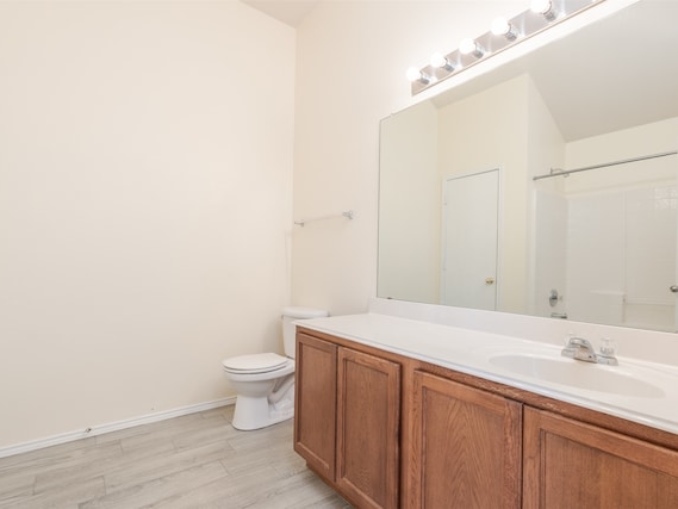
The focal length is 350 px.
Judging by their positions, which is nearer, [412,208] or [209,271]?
[412,208]

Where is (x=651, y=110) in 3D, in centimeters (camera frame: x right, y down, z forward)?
(102, -47, 117)

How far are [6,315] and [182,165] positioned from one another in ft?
4.36

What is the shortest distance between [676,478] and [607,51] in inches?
52.1

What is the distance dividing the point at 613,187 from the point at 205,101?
2.49 metres

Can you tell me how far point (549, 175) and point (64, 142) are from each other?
2.55 metres

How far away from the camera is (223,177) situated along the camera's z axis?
264 cm

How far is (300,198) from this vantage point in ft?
9.44

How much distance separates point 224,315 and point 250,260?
0.46 m

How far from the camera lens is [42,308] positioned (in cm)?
198

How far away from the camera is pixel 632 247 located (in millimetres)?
1193

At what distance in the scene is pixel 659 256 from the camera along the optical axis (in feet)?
3.74

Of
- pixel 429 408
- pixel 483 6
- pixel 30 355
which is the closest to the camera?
pixel 429 408

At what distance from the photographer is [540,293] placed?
1.40 meters

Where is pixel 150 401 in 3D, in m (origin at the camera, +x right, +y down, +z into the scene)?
(-1.26, 0.98, 2.33)

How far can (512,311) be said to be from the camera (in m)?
1.48

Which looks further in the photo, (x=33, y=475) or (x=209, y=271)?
(x=209, y=271)

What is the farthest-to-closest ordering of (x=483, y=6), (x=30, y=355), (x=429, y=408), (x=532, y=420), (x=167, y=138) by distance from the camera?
(x=167, y=138)
(x=30, y=355)
(x=483, y=6)
(x=429, y=408)
(x=532, y=420)

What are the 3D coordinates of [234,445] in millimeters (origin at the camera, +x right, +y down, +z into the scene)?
(-616, 1118, 2053)

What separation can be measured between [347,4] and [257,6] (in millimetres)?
799

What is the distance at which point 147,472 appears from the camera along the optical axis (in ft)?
5.80

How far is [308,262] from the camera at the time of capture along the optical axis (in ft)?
9.08

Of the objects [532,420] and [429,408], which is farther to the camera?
[429,408]
